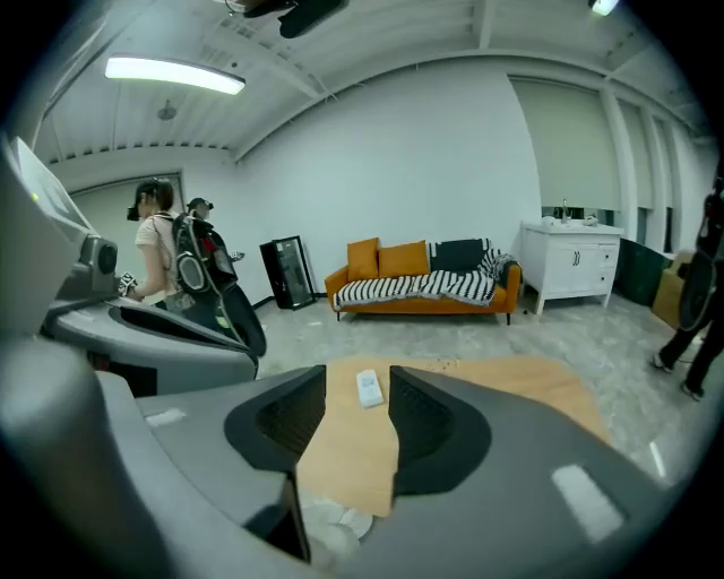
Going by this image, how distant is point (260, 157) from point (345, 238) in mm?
2069

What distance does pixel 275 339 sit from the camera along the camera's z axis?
6.045 feet

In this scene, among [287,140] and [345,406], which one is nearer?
[345,406]

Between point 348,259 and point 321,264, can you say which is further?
point 321,264

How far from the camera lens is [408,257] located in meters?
1.751

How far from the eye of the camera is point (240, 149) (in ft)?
7.179

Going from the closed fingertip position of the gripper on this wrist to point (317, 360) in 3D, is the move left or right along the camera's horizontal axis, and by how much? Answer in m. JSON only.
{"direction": "left", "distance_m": 0.347}

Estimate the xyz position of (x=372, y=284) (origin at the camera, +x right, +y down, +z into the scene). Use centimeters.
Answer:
(14.8, -1.2, 172.3)

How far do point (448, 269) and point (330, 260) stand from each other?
153.1cm

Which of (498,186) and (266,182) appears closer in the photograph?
(498,186)

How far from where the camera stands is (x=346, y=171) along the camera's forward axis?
1.850 m

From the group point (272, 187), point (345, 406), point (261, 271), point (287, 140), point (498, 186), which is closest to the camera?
point (345, 406)

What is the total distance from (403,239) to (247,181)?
114.70 inches

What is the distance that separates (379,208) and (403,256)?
0.631 m

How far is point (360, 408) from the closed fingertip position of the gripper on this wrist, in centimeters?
50.0

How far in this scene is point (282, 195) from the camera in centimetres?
232.6

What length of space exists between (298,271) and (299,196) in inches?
43.94

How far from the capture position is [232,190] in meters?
2.394

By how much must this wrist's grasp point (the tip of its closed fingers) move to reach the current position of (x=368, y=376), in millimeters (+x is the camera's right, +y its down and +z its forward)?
(42, 261, 448)

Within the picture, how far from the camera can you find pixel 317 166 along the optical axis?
1958 mm

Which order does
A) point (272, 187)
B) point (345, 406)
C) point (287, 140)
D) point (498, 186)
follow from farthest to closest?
point (272, 187) > point (287, 140) > point (498, 186) > point (345, 406)

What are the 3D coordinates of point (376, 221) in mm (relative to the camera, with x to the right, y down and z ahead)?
(214, -764, 1953)

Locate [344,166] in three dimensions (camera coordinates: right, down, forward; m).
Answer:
(-0.163, -1.438, 1.835)

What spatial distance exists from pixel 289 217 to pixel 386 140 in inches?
67.57

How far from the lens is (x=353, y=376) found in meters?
0.612

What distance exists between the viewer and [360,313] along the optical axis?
202.0 cm

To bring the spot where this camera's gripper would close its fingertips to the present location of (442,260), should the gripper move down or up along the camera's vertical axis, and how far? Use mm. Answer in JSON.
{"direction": "up", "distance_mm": 320}
